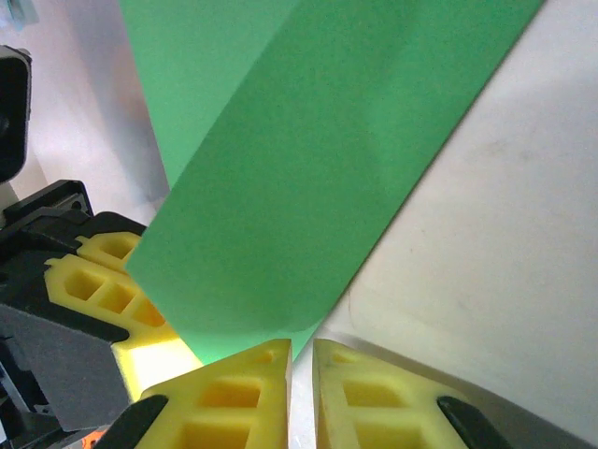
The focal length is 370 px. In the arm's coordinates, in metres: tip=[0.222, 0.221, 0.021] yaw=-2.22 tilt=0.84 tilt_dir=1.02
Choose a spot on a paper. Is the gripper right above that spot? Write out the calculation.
Paper: pixel (356, 94)
Where the gripper would land: (335, 331)
Offset right in the image ≈ 0.003 m
Offset up in the image ≈ 0.064 m
Image right, in the arm's axes = (cos(yaw), sin(yaw)) = (cos(-2.22), sin(-2.22)) = (-0.605, -0.797)
Image up, in the arm's axes = (-sin(yaw), cos(yaw)) = (0.797, -0.605)
Move = offset right × image right + offset up × image up = 0.003 × (-0.605, -0.797) + 0.064 × (0.797, -0.605) = (0.049, -0.041) m
Target = tip + move = (0.222, 0.221) + (0.049, -0.041) = (0.271, 0.180) m
Distance to move = √(0.049² + (-0.041)²) = 0.064 m
Lined up (within 0.02 m)? 0.064 ≥ 0.02, so no
